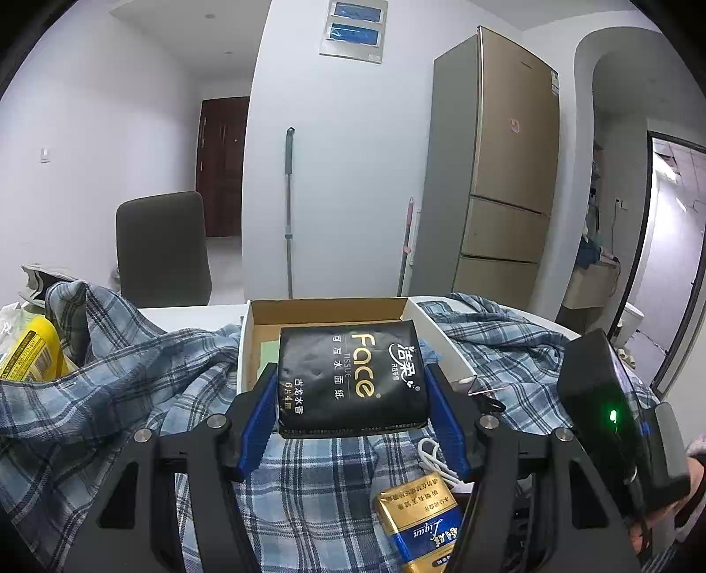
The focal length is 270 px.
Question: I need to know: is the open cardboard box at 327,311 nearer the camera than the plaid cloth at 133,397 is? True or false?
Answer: false

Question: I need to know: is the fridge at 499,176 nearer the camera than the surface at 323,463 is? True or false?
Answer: false

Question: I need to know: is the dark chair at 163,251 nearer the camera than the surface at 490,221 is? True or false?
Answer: true

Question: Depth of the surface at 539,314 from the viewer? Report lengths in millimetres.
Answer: 1413 millimetres

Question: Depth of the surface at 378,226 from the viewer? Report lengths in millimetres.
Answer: 1437 millimetres

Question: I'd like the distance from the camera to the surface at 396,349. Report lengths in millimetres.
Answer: 115 millimetres

